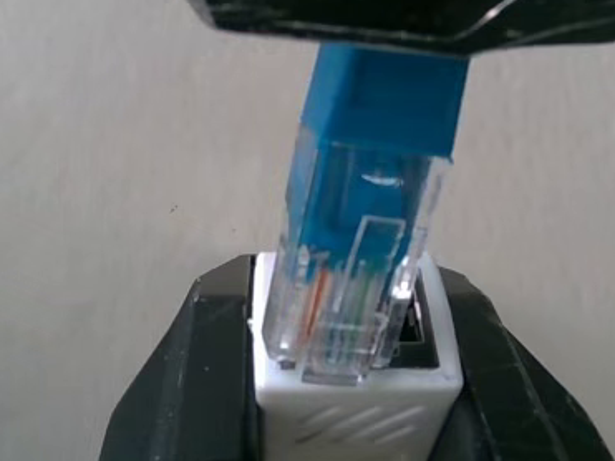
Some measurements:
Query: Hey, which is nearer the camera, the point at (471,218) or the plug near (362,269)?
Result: plug near (362,269)
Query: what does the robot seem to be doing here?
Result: plugging in a network cable
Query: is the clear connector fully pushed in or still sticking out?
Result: still sticking out
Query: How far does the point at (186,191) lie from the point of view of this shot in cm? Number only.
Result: 10.8
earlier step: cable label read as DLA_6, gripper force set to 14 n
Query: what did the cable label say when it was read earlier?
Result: the cable label was read as DLA_6.
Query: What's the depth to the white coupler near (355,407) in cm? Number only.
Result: 6.8
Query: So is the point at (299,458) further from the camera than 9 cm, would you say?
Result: no
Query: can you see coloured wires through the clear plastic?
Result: yes, there are coloured wires showing inside the clear plastic.
